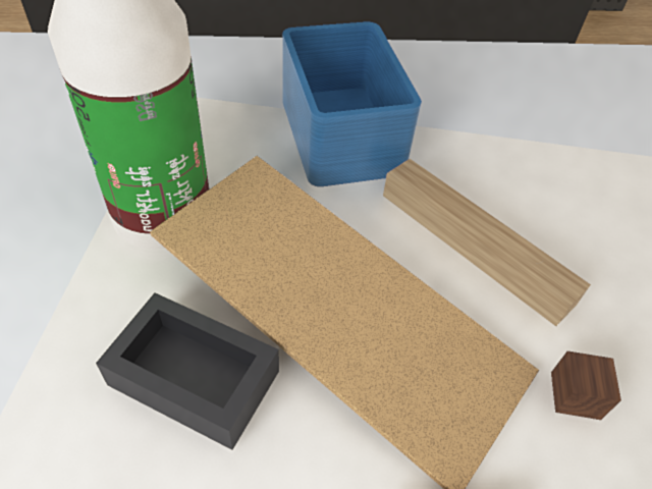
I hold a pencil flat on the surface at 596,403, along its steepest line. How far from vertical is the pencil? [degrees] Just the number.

0

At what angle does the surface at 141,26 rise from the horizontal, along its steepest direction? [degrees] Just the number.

62

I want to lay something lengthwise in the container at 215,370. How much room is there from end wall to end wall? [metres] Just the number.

0.062

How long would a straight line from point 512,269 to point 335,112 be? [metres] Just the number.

0.151

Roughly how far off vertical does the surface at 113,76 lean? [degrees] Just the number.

0

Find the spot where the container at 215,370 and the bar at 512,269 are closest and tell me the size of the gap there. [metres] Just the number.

0.148

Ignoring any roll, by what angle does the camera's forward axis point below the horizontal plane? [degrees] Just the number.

50

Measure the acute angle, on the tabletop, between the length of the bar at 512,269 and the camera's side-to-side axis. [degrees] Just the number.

47

